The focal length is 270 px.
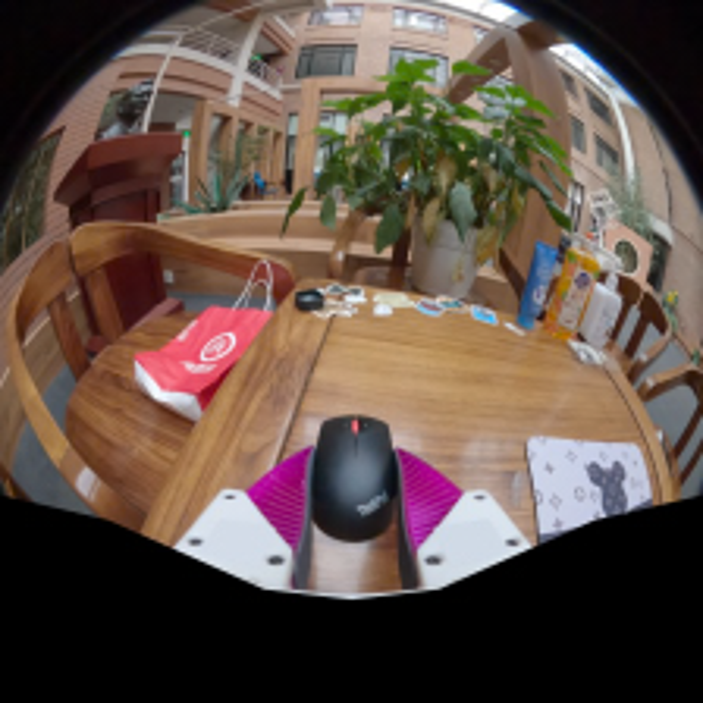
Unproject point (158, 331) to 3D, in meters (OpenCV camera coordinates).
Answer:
(-0.533, -0.054, 0.617)

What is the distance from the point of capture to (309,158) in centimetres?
379.9

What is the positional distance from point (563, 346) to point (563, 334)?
3.6 centimetres

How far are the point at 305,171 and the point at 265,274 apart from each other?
4.450 m

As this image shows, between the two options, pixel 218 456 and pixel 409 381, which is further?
pixel 409 381

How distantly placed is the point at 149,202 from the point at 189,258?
2.823 feet

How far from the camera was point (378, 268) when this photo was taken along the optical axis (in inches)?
47.31

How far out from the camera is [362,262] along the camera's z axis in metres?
1.345

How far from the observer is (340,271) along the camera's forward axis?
731 millimetres

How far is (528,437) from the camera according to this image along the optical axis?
0.227m

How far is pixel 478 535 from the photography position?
0.235 ft

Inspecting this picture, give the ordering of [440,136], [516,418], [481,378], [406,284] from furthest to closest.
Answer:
[406,284] → [440,136] → [481,378] → [516,418]

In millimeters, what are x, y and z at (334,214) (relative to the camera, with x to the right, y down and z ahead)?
(-63, -484, 897)

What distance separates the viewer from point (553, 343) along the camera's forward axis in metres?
0.401

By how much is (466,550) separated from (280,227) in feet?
6.631

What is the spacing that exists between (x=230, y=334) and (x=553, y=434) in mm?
574

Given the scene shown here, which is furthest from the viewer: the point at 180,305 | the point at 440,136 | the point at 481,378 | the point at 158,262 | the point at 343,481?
the point at 180,305

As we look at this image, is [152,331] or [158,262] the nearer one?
[152,331]

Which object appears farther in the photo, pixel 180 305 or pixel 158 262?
pixel 180 305

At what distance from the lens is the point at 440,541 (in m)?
0.072

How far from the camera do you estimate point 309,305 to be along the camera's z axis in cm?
38.9

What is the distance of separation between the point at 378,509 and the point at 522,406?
23.0cm

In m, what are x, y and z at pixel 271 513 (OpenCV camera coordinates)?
(-0.031, 0.063, 0.089)
